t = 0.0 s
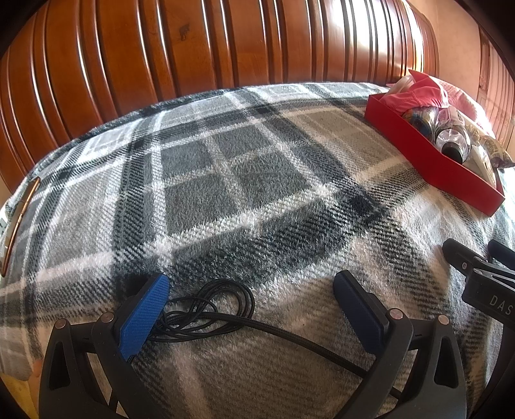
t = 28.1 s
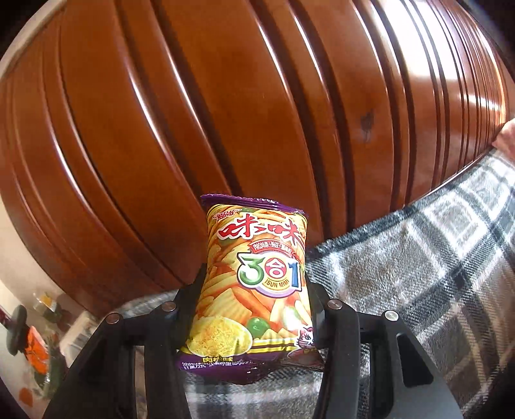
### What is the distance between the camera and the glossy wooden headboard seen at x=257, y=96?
5.7 inches.

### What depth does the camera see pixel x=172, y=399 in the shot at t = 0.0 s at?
3.2 inches.

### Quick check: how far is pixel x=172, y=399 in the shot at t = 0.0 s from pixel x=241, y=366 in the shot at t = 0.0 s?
1.5 inches.

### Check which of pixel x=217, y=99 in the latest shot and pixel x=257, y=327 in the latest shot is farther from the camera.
Pixel x=217, y=99 in the latest shot.

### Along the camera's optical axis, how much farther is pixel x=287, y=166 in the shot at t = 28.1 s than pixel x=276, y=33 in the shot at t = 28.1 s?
2.4 inches.

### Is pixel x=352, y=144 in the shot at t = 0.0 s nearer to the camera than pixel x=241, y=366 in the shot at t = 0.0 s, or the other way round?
Pixel x=241, y=366 in the shot at t = 0.0 s.

